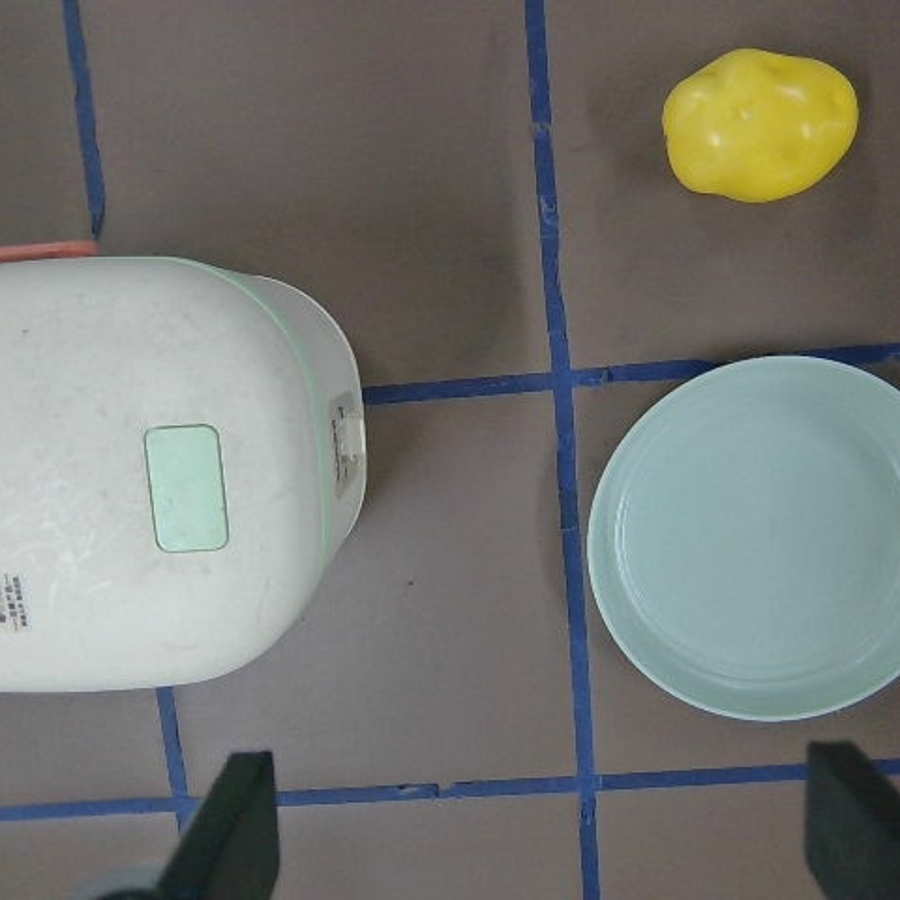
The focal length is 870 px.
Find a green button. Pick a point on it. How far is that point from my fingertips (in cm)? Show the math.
Where the fingertips would meet: at (534, 764), depth ≈ 16.0 cm
Green button: at (180, 450), depth ≈ 30.6 cm
Forward = object depth − fingertip depth = 30.6 − 16.0 = 14.6 cm
Right of the fingertips ≈ -11.3 cm
Down from the fingertips ≈ -5.7 cm
Distance = √(forward² + right² + down²) = √(14.6² + (-11.3)² + (-5.7)²) = 19.3 cm
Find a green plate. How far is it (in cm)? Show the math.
Location: (780, 524)
Edge pixels: (778, 357), (778, 719)
Span in the image = 719 − 357 = 362 px
True span ≈ 20.2 cm
Depth = focal length × true span ÷ span in the image = 870 × 20.2 ÷ 362 = 48.5 cm
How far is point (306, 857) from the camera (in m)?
0.538
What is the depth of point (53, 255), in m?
0.345
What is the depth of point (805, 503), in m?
0.479
